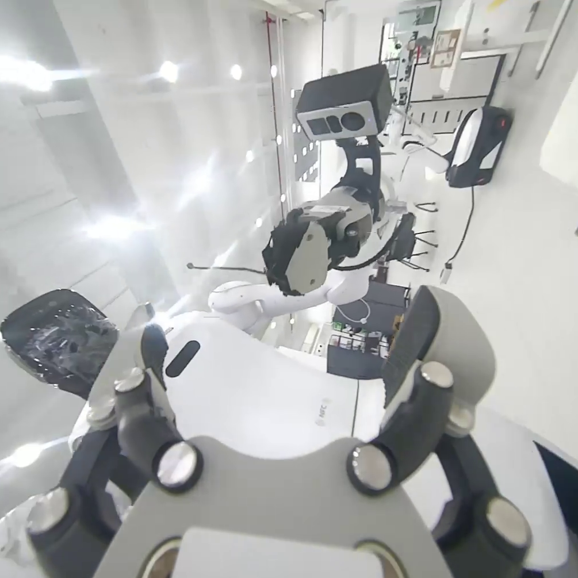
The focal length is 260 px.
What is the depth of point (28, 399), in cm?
342.7
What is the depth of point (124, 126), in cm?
399.5
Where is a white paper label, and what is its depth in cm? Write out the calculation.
Pixel: (219, 568)
Edges: (175, 567), (381, 567)
Size in pixels = 381 - 175 = 206 px
True size ≈ 3.7 cm
Distance = focal length × true size / size in pixels = 260 × 3.7 / 206 = 4.7 cm
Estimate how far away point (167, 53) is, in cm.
438.7
